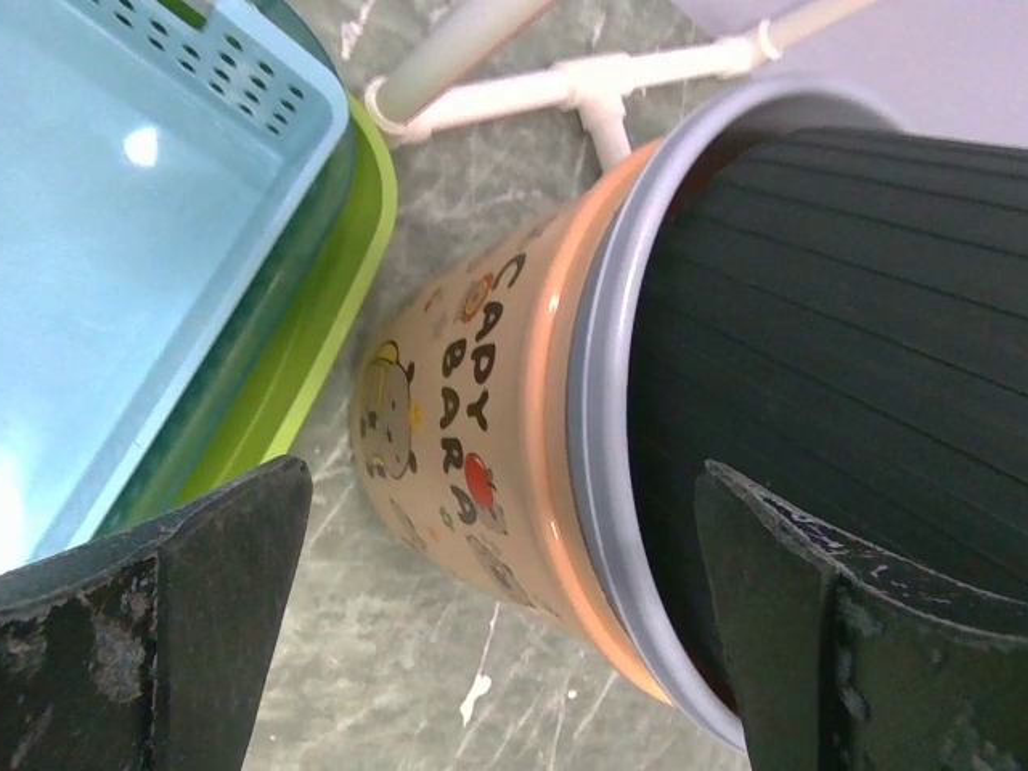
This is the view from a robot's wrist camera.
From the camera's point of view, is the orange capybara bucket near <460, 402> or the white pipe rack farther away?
The white pipe rack
